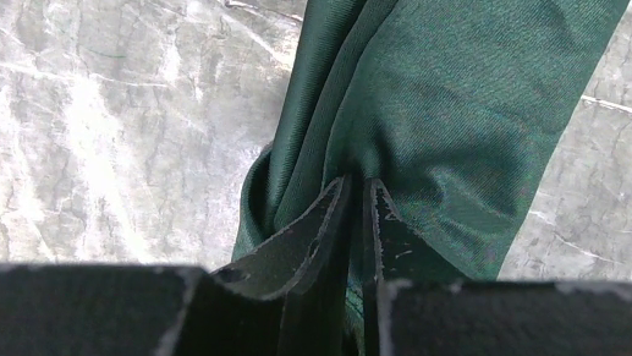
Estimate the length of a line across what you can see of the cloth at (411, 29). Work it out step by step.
Real size: about 8.8 cm
Opposite edges: (309, 0), (588, 79)
Size in the image = sqrt((588 - 309)^2 + (79 - 0)^2) = 290 px
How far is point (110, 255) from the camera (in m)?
0.162
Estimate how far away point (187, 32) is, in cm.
14.5
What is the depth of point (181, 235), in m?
0.161
